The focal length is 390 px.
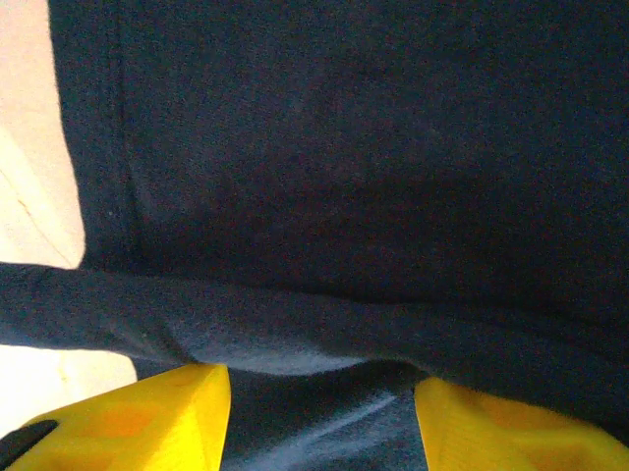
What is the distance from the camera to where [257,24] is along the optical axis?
89mm

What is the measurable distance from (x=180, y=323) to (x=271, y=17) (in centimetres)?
7.3

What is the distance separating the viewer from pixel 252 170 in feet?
0.323

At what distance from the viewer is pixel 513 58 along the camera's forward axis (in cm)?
7.4

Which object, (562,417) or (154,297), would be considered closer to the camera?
(562,417)

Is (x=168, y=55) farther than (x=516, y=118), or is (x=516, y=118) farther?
(x=168, y=55)

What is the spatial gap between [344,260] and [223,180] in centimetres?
3.8

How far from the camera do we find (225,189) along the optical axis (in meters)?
0.103

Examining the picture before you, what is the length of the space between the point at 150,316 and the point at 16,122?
85mm

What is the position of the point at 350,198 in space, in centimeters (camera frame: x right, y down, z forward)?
(0.8, -0.9, 9.2)

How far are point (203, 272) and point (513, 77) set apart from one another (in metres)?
0.090

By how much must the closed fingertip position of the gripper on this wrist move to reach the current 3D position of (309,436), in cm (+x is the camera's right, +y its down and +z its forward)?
(-0.3, 2.2, 1.5)

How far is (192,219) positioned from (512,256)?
82 millimetres

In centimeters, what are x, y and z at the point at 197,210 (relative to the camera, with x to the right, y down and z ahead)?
(-3.3, -0.7, 10.8)

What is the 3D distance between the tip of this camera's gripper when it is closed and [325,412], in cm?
1.8

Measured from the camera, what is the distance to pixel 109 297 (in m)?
0.097

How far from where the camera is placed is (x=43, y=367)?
16.3 centimetres

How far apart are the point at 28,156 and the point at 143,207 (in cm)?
4.8

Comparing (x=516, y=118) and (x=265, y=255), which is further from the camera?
(x=265, y=255)

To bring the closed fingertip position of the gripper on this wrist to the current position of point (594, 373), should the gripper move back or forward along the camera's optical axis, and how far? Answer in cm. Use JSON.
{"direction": "back", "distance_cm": 2.7}

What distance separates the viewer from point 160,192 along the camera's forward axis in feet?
0.361

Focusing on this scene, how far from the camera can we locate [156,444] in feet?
0.187

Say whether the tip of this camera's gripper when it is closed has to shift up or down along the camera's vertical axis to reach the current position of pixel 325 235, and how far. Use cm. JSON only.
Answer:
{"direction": "up", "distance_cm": 3.5}

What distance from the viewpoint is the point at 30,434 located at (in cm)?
6.0

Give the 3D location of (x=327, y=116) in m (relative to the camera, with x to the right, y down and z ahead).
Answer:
(0.003, -0.027, 0.089)
